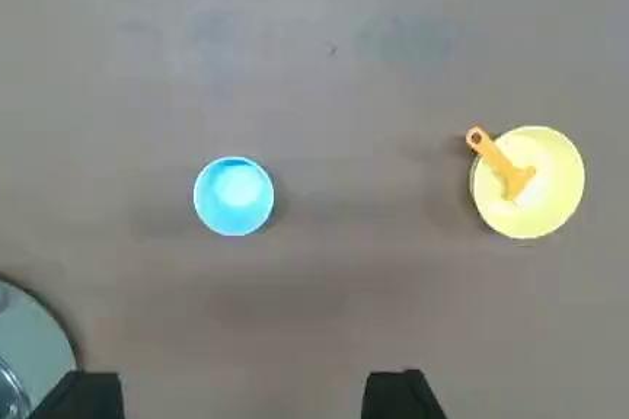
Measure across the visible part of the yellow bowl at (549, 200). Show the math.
Real size ≈ 11.9 cm
Opposite edges: (487, 224), (570, 141)
Size in pixels = √((570 - 487)² + (224 - 141)²) = 117 px
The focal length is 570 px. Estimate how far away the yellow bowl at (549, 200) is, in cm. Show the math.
Distance from the camera = focal length · real size / size in pixels = 570 · 11.9 / 117 = 58.0 cm
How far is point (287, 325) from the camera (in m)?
0.652
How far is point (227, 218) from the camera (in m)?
0.579
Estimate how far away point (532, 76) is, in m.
0.610
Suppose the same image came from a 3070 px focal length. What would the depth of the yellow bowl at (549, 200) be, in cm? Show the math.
Distance from the camera = focal length · real size / size in pixels = 3070 · 11.9 / 117 = 312.2 cm
